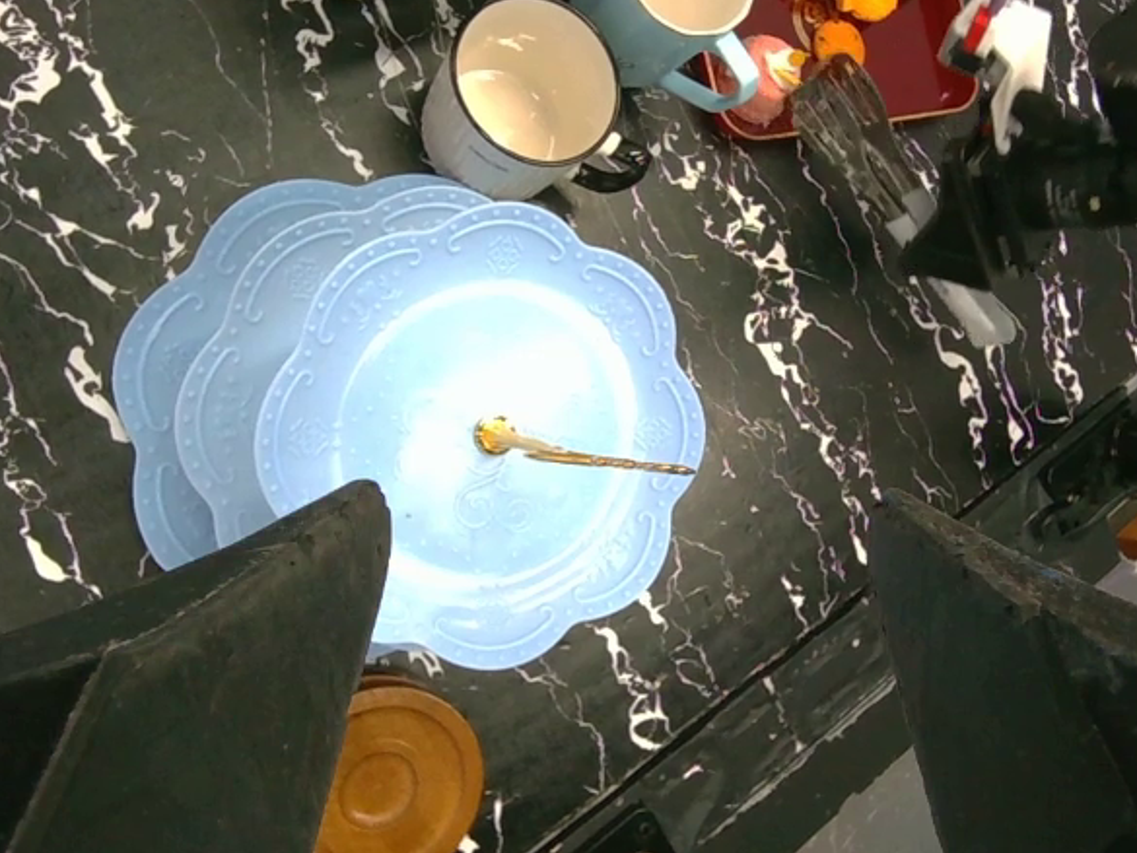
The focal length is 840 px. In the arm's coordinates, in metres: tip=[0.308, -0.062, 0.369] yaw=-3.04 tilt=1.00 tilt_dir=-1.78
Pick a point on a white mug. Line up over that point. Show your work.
White mug: pixel (517, 121)
Where the gripper would land: (438, 470)
Error right in the image: about 0.059 m
Error up in the image: about 0.168 m
Image right, in the arm's axes = (cos(yaw), sin(yaw)) = (cos(-3.04), sin(-3.04)) = (-0.995, -0.101)
Image up, in the arm's axes = (-sin(yaw), cos(yaw)) = (0.101, -0.995)
Move = error right * image right + error up * image up = 0.059 * (-0.995, -0.101) + 0.168 * (0.101, -0.995) = (-0.042, -0.173) m
New position = tip + move = (0.308, -0.062) + (-0.042, -0.173) = (0.266, -0.235) m
Length of the move = sqrt((-0.042)^2 + (-0.173)^2) = 0.178 m
Already lined up (within 0.02 m)? 0.178 >= 0.02, so no
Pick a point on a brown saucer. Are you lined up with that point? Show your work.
Brown saucer: pixel (403, 801)
Where the gripper would land: (438, 470)
Error right in the image: about 0.024 m, after correcting for the viewing angle (in raw pixels, the point is left of the landing spot)
Error up in the image: about -0.181 m
Image right, in the arm's axes = (cos(yaw), sin(yaw)) = (cos(-3.04), sin(-3.04)) = (-0.995, -0.101)
Image up, in the arm's axes = (-sin(yaw), cos(yaw)) = (0.101, -0.995)
Move = error right * image right + error up * image up = 0.024 * (-0.995, -0.101) + (-0.181) * (0.101, -0.995) = (-0.042, 0.178) m
New position = tip + move = (0.308, -0.062) + (-0.042, 0.178) = (0.266, 0.116) m
Length of the move = sqrt((-0.042)^2 + 0.178^2) = 0.183 m
Lined up (within 0.02 m)? 0.183 >= 0.02, so no
